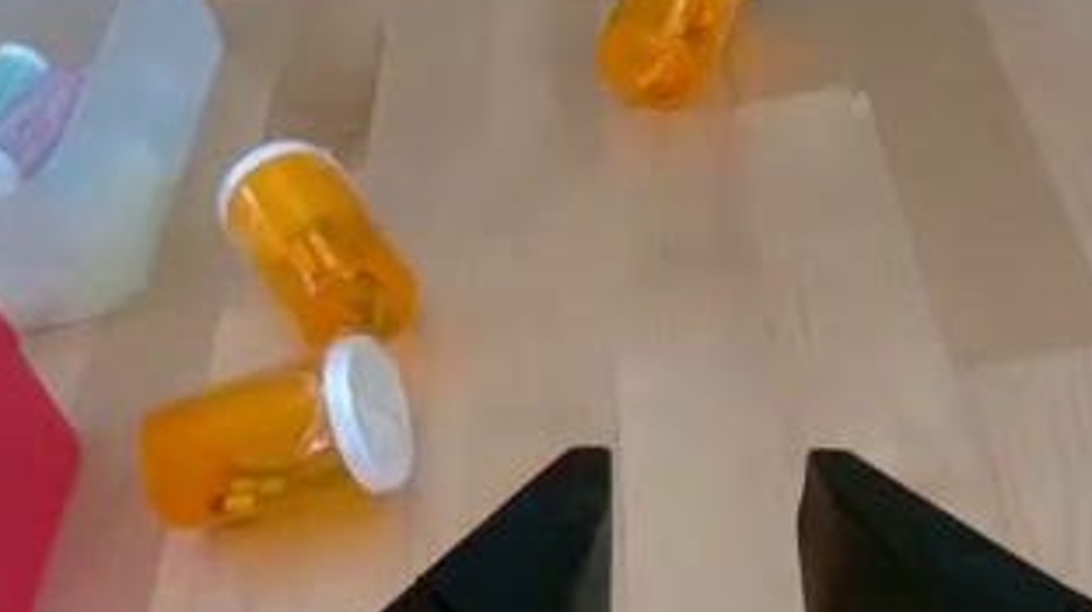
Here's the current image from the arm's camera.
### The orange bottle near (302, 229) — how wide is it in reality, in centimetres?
about 4 centimetres

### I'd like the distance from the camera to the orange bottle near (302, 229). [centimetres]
about 38 centimetres

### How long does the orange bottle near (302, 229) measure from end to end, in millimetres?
about 78 millimetres

